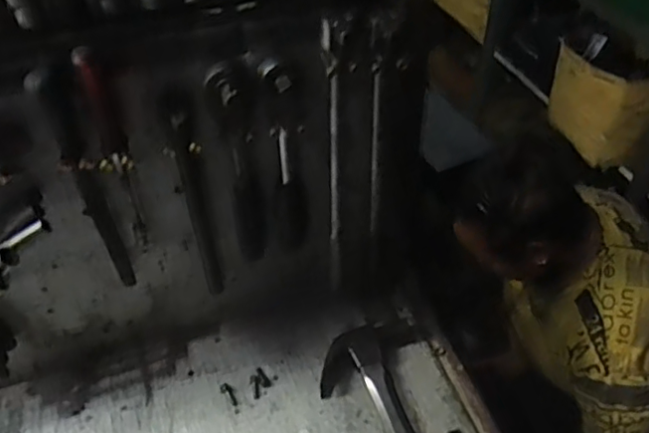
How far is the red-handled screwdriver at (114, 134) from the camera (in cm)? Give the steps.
Edge pixels: (85, 46), (135, 240)
Actual size across the line of sight ≈ 17.5 cm
Size in the image = √((135 − 85)² + (240 − 46)²) = 200 px
Focal length ≈ 600 px
Distance from the camera = focal length × actual size ÷ size in the image = 600 × 17.5 ÷ 200 = 52.5 cm
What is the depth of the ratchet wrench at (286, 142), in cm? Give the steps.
Edge pixels: (277, 60), (297, 247)
Actual size across the line of sight ≈ 18.6 cm
Size in the image = √((297 − 277)² + (247 − 60)²) = 188 px
Distance from the camera = focal length × actual size ÷ size in the image = 600 × 18.6 ÷ 188 = 59.4 cm
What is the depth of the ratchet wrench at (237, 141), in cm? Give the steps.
Edge pixels: (224, 62), (251, 260)
Actual size across the line of sight ≈ 19.3 cm
Size in the image = √((251 − 224)² + (260 − 62)²) = 200 px
Distance from the camera = focal length × actual size ÷ size in the image = 600 × 19.3 ÷ 200 = 57.9 cm
